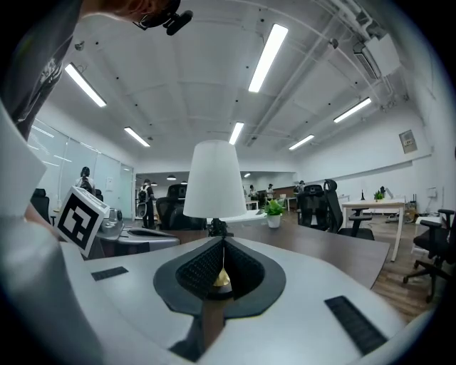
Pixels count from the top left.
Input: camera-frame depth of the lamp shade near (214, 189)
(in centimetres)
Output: The depth is 19.8 centimetres.
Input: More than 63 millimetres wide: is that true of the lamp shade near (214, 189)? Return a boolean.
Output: true
